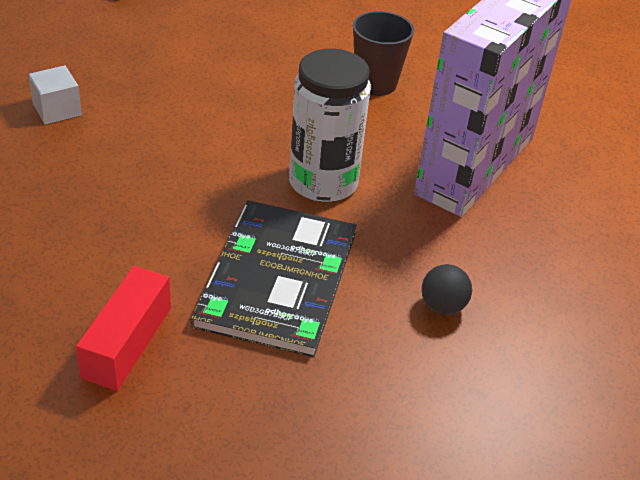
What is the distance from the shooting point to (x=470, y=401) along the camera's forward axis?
0.863m

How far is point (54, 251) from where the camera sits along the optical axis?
37.85 inches

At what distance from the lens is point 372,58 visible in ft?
3.771

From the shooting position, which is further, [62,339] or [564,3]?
[564,3]

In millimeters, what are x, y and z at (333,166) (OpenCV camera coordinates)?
(14, -76, 1002)

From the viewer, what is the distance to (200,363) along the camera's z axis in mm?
873

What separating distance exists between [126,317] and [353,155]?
30.1 centimetres

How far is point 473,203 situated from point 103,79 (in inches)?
18.62

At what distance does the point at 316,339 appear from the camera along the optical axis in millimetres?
885

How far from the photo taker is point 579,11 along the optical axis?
1.378 m

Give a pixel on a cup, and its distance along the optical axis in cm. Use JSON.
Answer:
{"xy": [380, 53], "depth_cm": 114.1}

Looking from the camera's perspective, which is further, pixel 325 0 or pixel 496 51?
pixel 325 0

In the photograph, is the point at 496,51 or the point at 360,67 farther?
the point at 360,67

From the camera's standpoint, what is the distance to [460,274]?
91.2cm

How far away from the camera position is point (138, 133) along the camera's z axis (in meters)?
1.106

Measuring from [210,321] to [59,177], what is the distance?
0.274 metres

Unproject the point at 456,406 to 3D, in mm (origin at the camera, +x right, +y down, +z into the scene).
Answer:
(121, 147, 858)

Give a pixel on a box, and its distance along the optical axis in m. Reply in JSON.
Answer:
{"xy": [486, 96], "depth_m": 0.934}

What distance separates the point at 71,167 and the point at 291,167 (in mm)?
241
